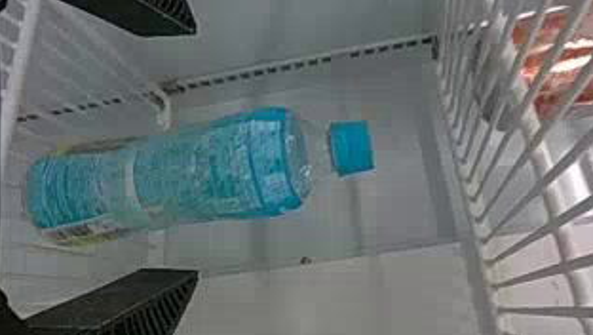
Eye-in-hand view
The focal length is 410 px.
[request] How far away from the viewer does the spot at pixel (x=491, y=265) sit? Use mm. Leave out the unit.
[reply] 300
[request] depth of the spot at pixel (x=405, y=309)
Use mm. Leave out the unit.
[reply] 332
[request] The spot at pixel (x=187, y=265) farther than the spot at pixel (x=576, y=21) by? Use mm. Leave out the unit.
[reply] 290
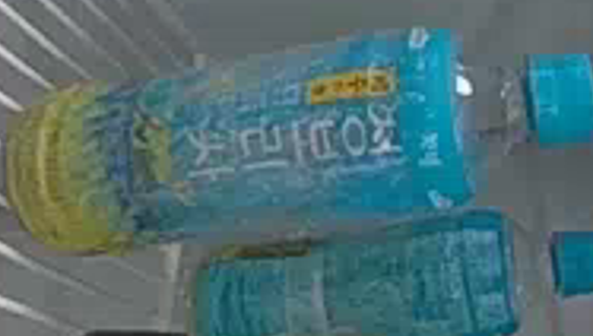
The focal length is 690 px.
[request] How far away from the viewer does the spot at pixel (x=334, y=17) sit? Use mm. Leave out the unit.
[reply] 394
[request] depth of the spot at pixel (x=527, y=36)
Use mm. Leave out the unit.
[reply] 398
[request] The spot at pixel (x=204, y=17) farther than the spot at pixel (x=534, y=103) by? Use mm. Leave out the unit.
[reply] 183
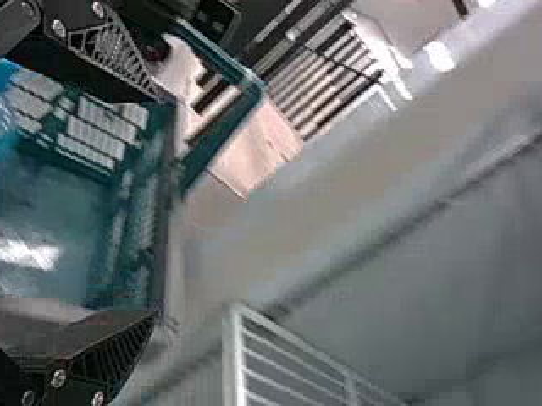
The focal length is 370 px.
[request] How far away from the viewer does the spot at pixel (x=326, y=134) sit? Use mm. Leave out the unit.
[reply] 282
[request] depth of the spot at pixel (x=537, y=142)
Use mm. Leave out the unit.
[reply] 253
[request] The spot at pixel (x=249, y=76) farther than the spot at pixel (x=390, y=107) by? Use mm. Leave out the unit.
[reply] 40
